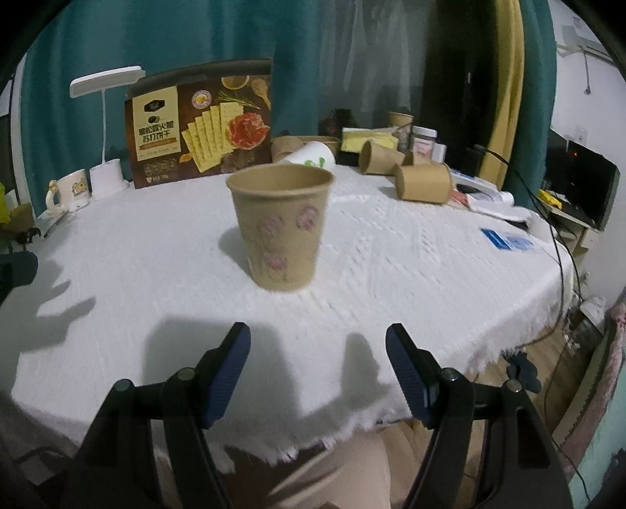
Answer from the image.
<question>Say the depth of the surface at (228, 338). Answer in a sentence.</question>
<answer>It's 9.8 cm away.</answer>
<question>Now determine: the surface at (331, 318) or the surface at (251, 157), which is farther from the camera? Answer in a sentence.</question>
<answer>The surface at (251, 157) is farther.</answer>
<question>Which of these is closer to the viewer: the surface at (203, 82) or the surface at (254, 173)? Tell me briefly.</question>
<answer>The surface at (254, 173), by the look of it.</answer>
<question>Estimate depth: the surface at (260, 64). Answer in a sentence.</question>
<answer>The depth is 35.1 cm.</answer>
<question>depth of the surface at (242, 66)
Answer in a sentence.</question>
<answer>I'd estimate 34.2 cm.</answer>
<question>how far is the surface at (203, 82) from the surface at (242, 66) in real life
Tell me briefly.</question>
<answer>roughly 8.5 cm</answer>
<question>What's the length of the vector from the surface at (251, 157) to the surface at (331, 318)? Tell me briefly.</question>
<answer>Looks like 42.4 cm.</answer>
